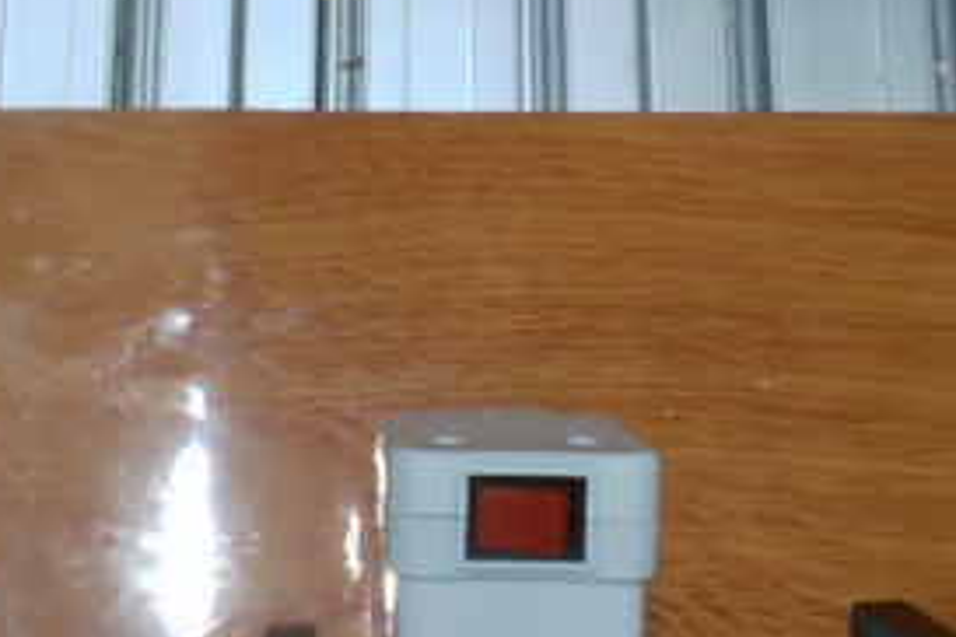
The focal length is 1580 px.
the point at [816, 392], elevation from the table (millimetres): 0
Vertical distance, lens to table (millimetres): 324
